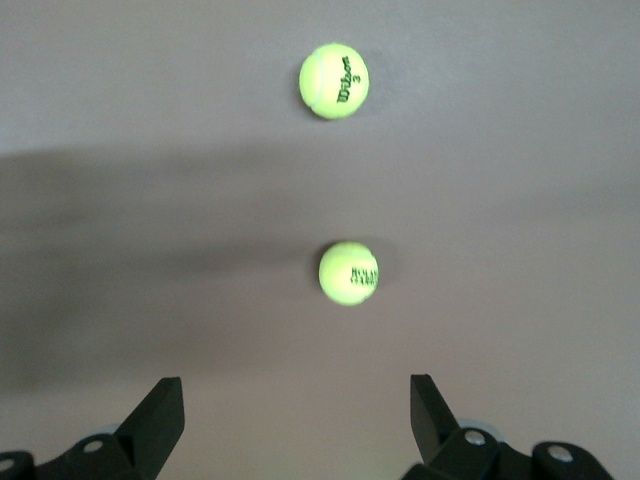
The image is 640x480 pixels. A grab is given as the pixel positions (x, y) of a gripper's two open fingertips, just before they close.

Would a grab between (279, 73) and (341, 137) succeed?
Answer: No

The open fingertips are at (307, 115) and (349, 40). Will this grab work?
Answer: Yes

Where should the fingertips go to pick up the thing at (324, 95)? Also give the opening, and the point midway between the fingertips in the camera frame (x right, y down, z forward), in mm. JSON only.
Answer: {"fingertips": [[301, 48], [363, 116]], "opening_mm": 88, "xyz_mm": [11, -157, 384]}

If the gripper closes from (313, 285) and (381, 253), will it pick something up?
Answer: Yes

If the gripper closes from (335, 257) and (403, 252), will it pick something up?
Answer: No

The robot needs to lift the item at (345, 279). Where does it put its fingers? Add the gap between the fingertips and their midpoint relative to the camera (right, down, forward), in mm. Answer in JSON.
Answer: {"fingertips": [[310, 280], [384, 261]], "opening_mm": 87, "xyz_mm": [29, 34, 445]}

